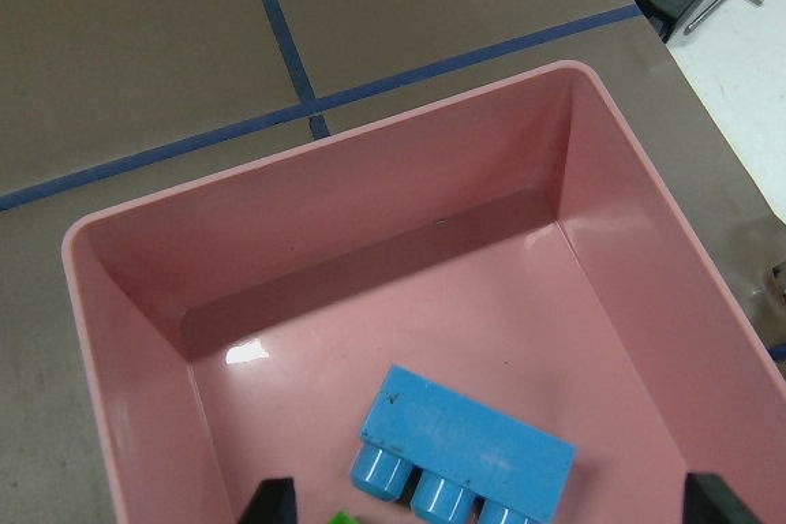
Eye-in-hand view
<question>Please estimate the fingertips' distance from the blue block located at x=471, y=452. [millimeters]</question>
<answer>It measures 135 mm.</answer>
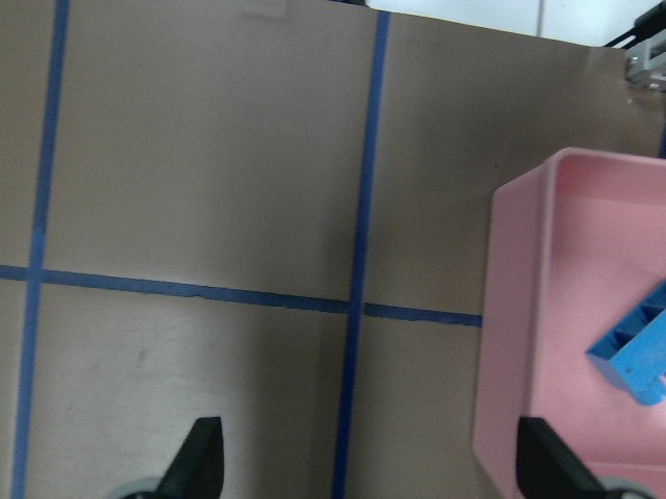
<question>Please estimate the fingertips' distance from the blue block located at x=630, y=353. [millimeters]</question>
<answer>It measures 292 mm.</answer>
